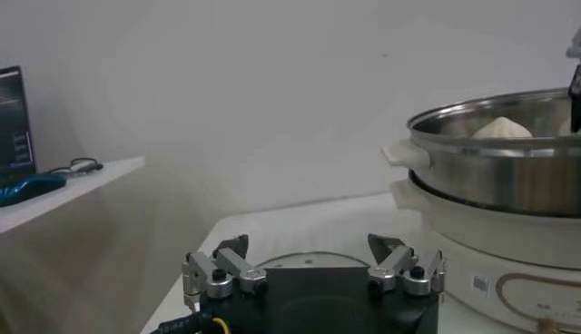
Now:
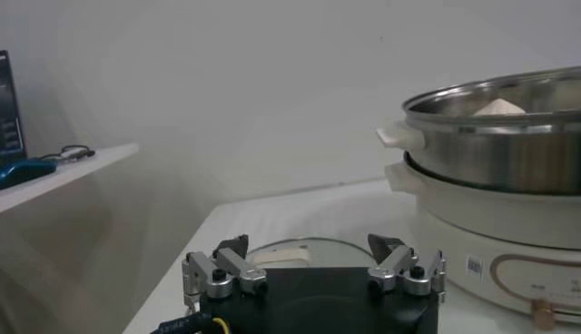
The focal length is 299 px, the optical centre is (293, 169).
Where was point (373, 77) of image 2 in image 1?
[376, 92]
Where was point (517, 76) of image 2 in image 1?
[519, 95]
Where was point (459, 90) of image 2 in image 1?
[462, 107]
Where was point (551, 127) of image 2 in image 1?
[553, 151]
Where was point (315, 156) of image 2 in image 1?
[319, 169]
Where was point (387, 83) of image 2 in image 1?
[390, 99]
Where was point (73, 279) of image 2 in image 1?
[77, 290]
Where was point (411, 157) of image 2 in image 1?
[416, 175]
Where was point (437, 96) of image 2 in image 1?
[440, 113]
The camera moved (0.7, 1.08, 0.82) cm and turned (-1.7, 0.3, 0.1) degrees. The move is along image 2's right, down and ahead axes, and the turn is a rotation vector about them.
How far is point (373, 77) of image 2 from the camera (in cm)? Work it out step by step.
Same point in image 1: (376, 92)
Lens distortion: small
Corrected for the turn = (376, 92) rotated by (1.7, -0.3, -0.1) degrees = (375, 82)
Disparity in y = 82 - 77 = 5 px, too small to triangulate
Depth ~ 67.4 cm
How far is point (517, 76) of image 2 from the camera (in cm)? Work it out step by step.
Same point in image 1: (519, 95)
Lens distortion: small
Corrected for the turn = (519, 95) rotated by (1.7, -0.3, -0.1) degrees = (518, 85)
Disparity in y = 85 - 76 = 9 px, too small to triangulate
Depth ~ 43.8 cm
